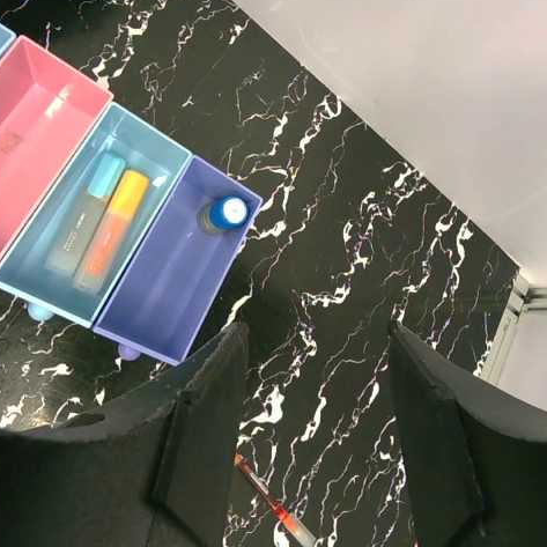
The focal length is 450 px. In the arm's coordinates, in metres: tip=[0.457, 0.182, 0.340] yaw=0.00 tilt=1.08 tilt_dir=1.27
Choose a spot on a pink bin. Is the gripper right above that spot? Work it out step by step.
Pink bin: at (21, 125)
Going straight down, the gripper lands at: (158, 334)
Offset right in the image ≈ -0.122 m
Offset up in the image ≈ 0.181 m
Image right, in the arm's axes = (cos(yaw), sin(yaw)) = (cos(0.00), sin(0.00)) = (1.000, 0.000)
Image up, in the arm's axes = (-sin(yaw), cos(yaw)) = (0.000, 1.000)
Move = offset right · image right + offset up · image up = -0.122 · (1.000, 0.000) + 0.181 · (0.000, 1.000) = (-0.122, 0.181) m
Target = tip + move = (0.457, 0.182) + (-0.122, 0.181) = (0.335, 0.363) m
Length of the move = √((-0.122)² + 0.181²) = 0.218 m
Lined up (within 0.02 m)? 0.218 ≥ 0.02, so no
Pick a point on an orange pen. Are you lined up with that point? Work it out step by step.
Orange pen: at (124, 205)
Going straight down, the gripper lands at: (158, 334)
Offset right in the image ≈ -0.037 m
Offset up in the image ≈ 0.116 m
Image right, in the arm's axes = (cos(yaw), sin(yaw)) = (cos(0.00), sin(0.00)) = (1.000, 0.000)
Image up, in the arm's axes = (-sin(yaw), cos(yaw)) = (0.000, 1.000)
Move = offset right · image right + offset up · image up = -0.037 · (1.000, 0.000) + 0.116 · (0.000, 1.000) = (-0.037, 0.116) m
Target = tip + move = (0.457, 0.182) + (-0.037, 0.116) = (0.420, 0.298) m
Length of the move = √((-0.037)² + 0.116²) = 0.122 m
Lined up (within 0.02 m)? 0.122 ≥ 0.02, so no
